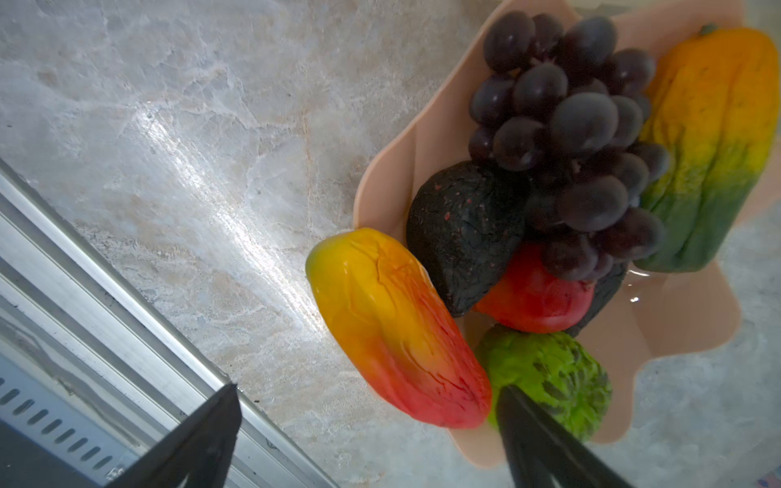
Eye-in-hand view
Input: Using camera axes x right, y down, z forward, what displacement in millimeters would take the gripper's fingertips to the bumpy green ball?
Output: (91, 9, 51)
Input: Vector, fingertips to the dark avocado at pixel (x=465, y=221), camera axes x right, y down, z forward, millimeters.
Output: (45, -61, 41)
